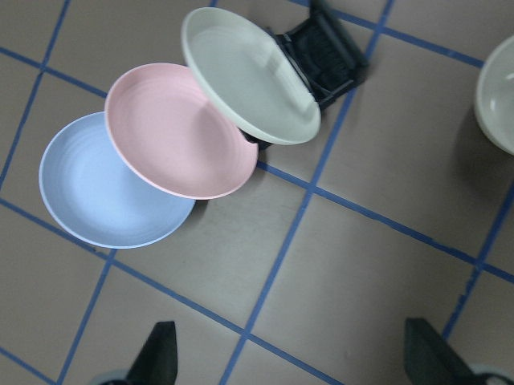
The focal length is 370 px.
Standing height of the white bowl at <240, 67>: 0.167 m
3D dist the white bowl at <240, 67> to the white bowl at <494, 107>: 0.330 m
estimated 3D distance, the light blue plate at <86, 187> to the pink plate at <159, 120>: 0.144 m
